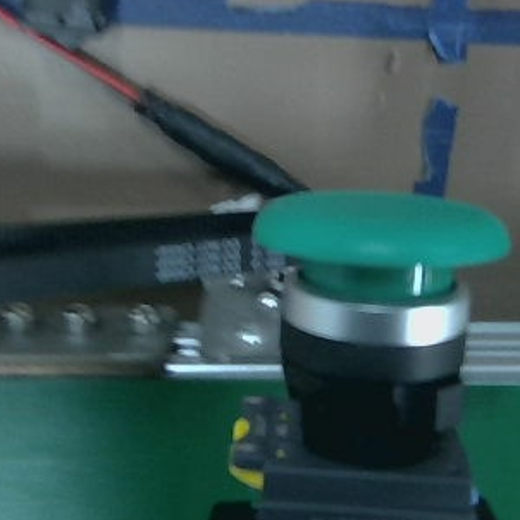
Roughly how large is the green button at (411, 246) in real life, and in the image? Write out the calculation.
Physical size ≈ 3.8 cm
Edges: (266, 246), (508, 246)
Size in pixels = 508 − 266 = 242 px
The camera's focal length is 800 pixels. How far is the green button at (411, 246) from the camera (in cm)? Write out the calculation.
Distance from the camera = focal length × physical size / size in pixels = 800 × 3.8 / 242 = 12.6 cm
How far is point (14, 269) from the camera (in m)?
0.176
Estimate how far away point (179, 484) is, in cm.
18.5
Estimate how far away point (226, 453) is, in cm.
18.2
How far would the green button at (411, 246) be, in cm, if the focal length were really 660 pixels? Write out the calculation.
Distance from the camera = focal length × physical size / size in pixels = 660 × 3.8 / 242 = 10.4 cm
